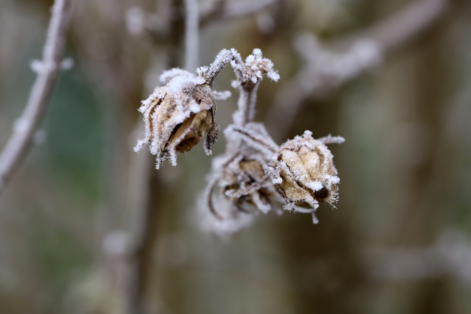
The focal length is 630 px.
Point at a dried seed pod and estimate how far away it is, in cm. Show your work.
Location: (178, 117)
Endpoints: (156, 167), (200, 77)
Apparent size = √((200 - 156)² + (167 - 77)²) = 100 px
Actual size ≈ 2.4 cm
Distance = focal length × actual size / apparent size = 630 × 2.4 / 100 = 15.1 cm
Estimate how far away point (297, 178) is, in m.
0.157
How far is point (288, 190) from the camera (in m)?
0.160
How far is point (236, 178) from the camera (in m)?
0.177
